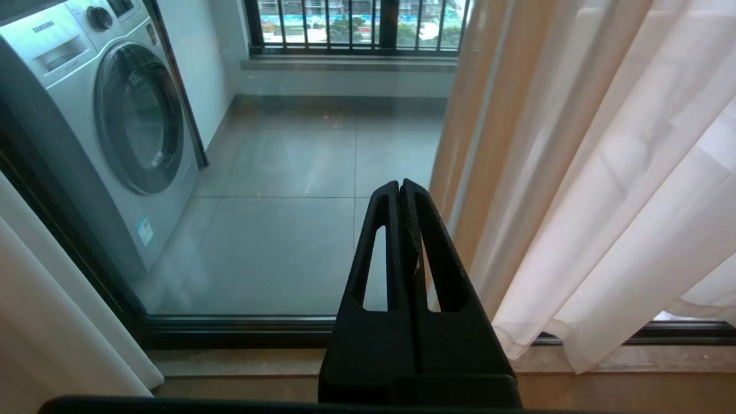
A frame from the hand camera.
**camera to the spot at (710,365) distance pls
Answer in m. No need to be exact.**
1.13

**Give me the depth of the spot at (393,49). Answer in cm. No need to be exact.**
201

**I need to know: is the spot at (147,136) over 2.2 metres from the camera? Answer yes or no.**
No.

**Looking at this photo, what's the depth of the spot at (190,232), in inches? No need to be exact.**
57

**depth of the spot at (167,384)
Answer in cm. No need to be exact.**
101

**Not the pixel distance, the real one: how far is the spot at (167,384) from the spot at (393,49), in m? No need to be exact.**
1.83

